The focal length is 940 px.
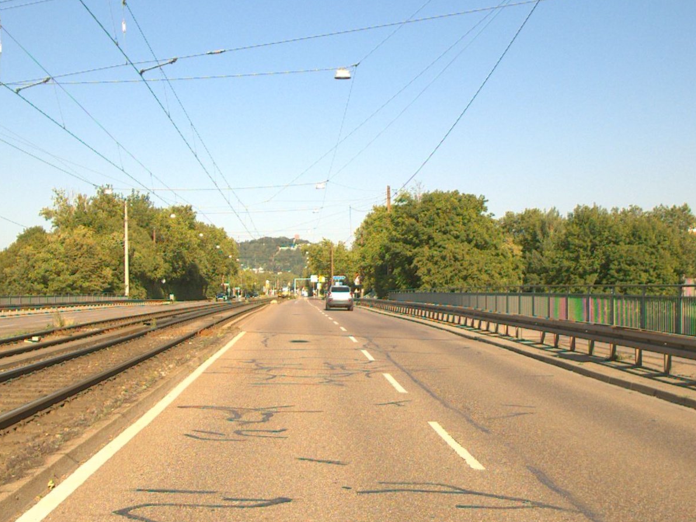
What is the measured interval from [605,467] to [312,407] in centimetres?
465

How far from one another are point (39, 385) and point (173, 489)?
7654 millimetres

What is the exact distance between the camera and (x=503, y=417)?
1138 centimetres

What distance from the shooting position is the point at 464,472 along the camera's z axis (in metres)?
8.03

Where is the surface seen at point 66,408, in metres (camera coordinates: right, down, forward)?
(-3.38, 1.69, 11.18)

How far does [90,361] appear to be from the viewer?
18.4 m

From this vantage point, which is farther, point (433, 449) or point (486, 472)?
point (433, 449)

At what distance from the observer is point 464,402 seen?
12875mm

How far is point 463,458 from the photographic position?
856 centimetres

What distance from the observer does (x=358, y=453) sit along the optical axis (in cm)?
882

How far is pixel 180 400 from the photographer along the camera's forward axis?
12665 mm

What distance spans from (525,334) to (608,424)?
15368mm

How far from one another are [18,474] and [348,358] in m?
13.5

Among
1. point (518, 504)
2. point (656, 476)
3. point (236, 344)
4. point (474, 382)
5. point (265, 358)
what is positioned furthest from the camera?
point (236, 344)

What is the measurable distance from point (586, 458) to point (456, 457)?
1.20m

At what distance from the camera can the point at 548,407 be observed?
12.3 m

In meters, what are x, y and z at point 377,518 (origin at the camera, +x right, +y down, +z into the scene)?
(0.20, 1.67, 6.39)

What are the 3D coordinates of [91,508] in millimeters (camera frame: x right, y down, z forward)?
(-1774, 1633, 6430)

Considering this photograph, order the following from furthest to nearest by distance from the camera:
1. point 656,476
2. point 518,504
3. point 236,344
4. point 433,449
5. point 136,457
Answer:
point 236,344 > point 433,449 > point 136,457 > point 656,476 > point 518,504

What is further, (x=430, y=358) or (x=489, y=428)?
(x=430, y=358)

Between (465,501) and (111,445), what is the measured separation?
12.4 feet

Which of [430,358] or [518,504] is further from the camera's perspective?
[430,358]

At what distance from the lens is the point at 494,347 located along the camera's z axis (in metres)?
23.2
